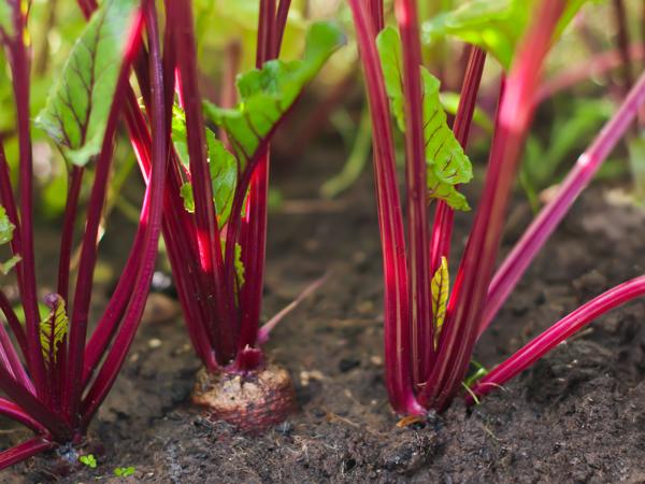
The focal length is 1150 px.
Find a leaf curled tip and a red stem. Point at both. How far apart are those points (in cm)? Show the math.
Leaf curled tip: at (434, 126), depth ≈ 50.6 cm
Red stem: at (92, 235), depth ≈ 51.0 cm
Difference in the image plane ≈ 15.9 cm
Depth difference = 51.0 − 50.6 = 0.4 cm
Distance = √(difference in the image plane² + depth difference²) = √(15.9² + 0.4²) = 15.9 cm
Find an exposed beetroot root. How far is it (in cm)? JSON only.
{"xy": [246, 397], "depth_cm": 56.0}
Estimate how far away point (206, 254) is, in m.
0.536
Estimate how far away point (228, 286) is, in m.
0.548
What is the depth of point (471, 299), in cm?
50.2
